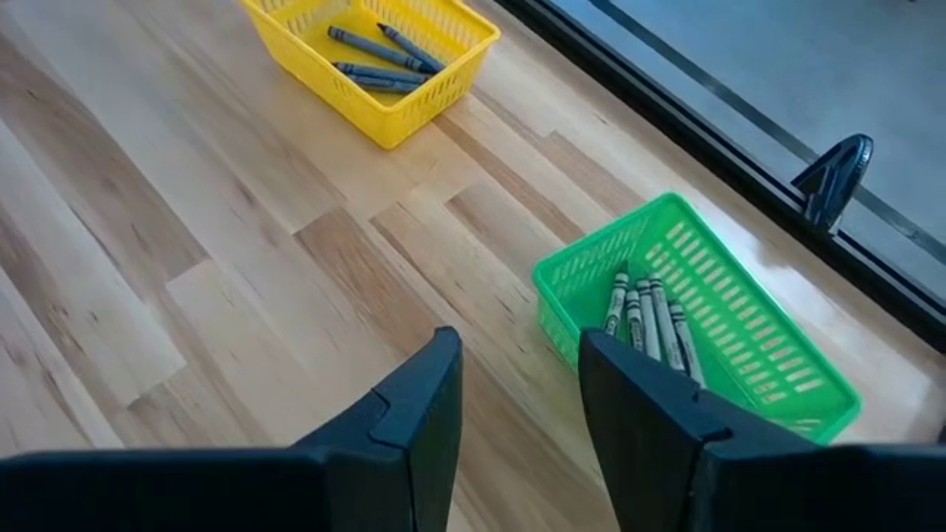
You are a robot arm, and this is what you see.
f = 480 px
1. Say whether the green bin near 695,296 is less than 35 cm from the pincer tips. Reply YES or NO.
YES
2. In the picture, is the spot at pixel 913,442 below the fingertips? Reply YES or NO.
YES.
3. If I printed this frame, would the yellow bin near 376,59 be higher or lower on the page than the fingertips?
In the frame, the yellow bin near 376,59 appears higher than the fingertips.
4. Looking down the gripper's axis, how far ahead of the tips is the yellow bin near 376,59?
Roughly 31.7 cm ahead of the tips.
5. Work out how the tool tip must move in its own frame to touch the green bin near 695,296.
The TCP reaches the green bin near 695,296 after a tool-frame translation of 12.4 cm to the right, 6.8 cm down and 18.1 cm forward.
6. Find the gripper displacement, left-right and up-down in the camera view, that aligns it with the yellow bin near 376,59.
About 9.6 cm to the left and 7.6 cm up.
